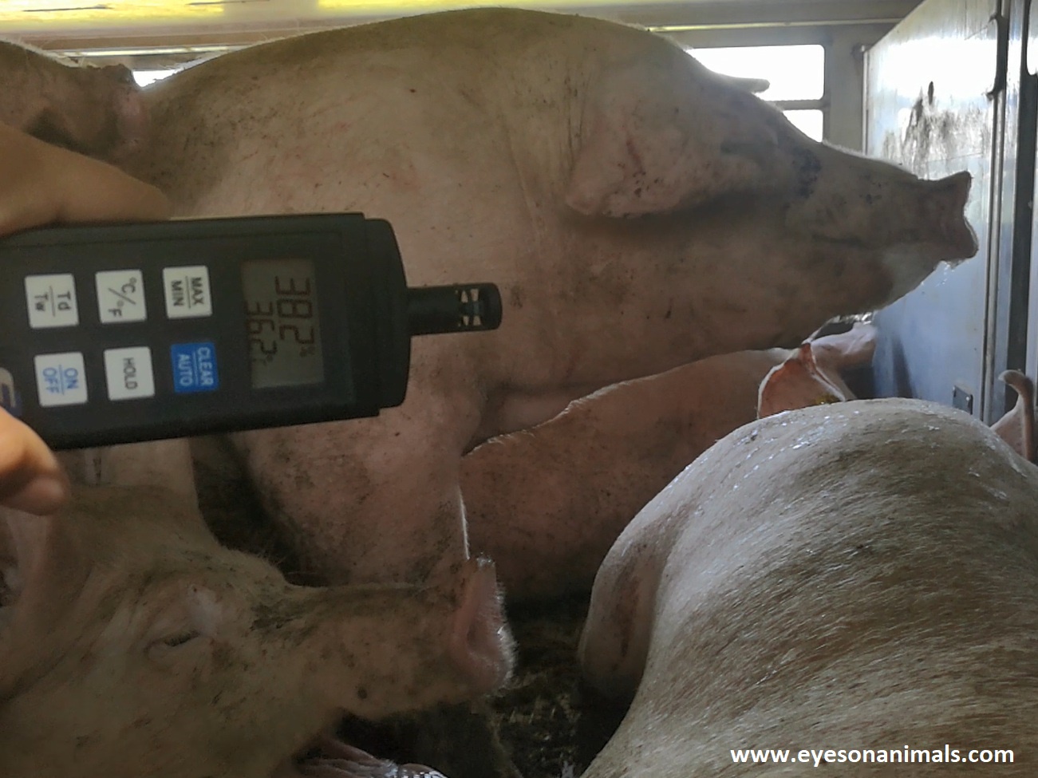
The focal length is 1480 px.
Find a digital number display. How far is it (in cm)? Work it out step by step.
Location: (282, 322)
Opposite edges: (275, 260), (290, 385)
Apparent size = √((290 - 275)² + (385 - 260)²) = 126 px
Actual size ≈ 3.1 cm
Depth = focal length · actual size / apparent size = 1480 · 3.1 / 126 = 36.4 cm
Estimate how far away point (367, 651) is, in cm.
47.1
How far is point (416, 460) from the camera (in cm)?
49.2
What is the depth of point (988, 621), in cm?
39.8
